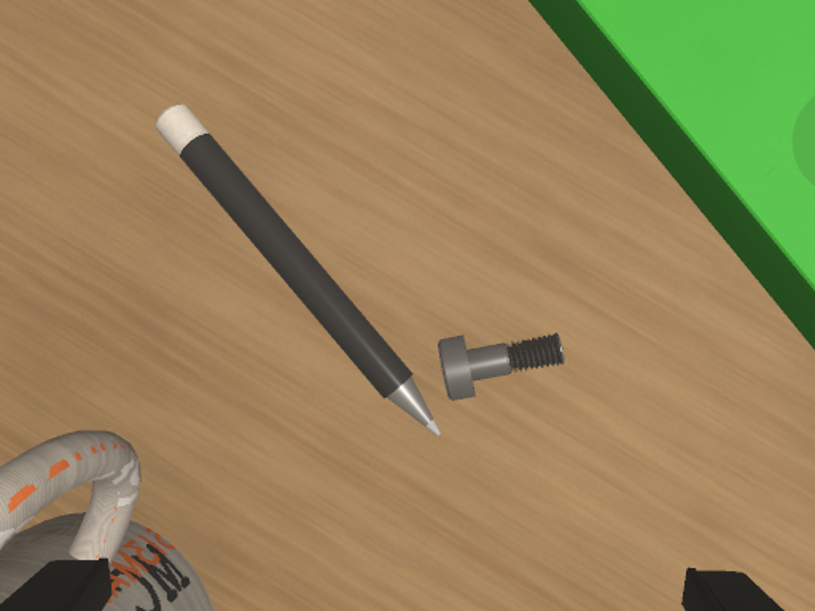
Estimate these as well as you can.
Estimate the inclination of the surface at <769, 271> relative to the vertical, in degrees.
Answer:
0 deg
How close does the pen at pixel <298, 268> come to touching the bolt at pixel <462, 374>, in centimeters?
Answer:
0.6cm
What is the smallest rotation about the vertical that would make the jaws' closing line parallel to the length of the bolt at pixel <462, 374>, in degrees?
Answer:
12 deg
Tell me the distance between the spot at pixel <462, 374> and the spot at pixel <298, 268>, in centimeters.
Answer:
4.7cm
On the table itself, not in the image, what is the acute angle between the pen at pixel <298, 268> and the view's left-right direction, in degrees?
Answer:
50 deg
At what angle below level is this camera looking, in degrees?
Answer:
85 deg
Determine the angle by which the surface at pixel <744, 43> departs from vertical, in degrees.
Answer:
90 deg
